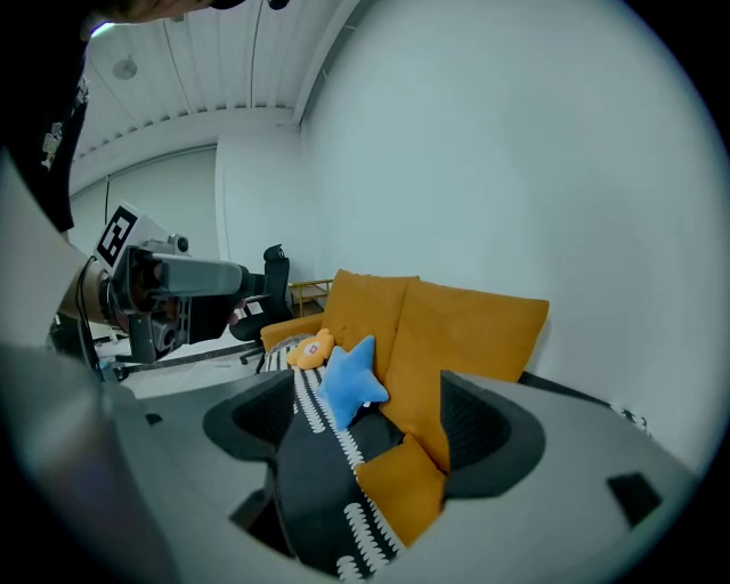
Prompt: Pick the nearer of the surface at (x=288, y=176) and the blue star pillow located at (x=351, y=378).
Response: the blue star pillow located at (x=351, y=378)

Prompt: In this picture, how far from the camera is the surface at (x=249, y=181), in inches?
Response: 59.8 inches

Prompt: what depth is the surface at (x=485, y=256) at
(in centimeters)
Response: 40.1 centimeters

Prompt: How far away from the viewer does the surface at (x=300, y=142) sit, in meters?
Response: 1.686 meters

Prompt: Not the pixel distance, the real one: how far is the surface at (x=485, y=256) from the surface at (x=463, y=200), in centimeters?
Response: 17.2 centimeters

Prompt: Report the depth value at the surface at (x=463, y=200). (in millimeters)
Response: 422 millimeters

